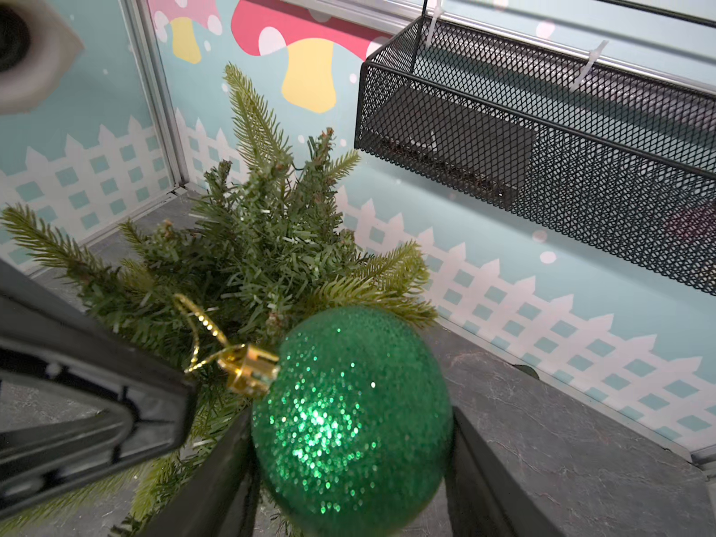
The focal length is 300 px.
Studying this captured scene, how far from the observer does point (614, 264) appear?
17.34 inches

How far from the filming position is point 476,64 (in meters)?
0.351

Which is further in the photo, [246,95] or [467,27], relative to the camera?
[467,27]

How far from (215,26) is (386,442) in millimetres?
656

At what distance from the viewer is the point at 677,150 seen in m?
0.318

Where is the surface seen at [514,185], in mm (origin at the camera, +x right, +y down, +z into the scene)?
(141, -70, 271)

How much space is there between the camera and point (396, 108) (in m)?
0.274

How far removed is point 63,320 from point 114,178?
0.740m

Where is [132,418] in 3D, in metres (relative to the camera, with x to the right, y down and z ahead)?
(-0.064, 0.039, 0.085)

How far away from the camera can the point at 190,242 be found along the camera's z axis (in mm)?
151

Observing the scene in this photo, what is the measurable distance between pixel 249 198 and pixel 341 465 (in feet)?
0.359

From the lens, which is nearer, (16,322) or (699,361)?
(16,322)

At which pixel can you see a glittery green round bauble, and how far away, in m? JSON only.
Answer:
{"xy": [350, 409], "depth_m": 0.072}

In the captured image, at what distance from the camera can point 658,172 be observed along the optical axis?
0.213 m

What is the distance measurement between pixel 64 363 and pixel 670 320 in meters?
0.652

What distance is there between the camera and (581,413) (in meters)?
0.534

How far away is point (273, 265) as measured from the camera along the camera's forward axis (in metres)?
0.154

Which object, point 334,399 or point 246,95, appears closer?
point 334,399
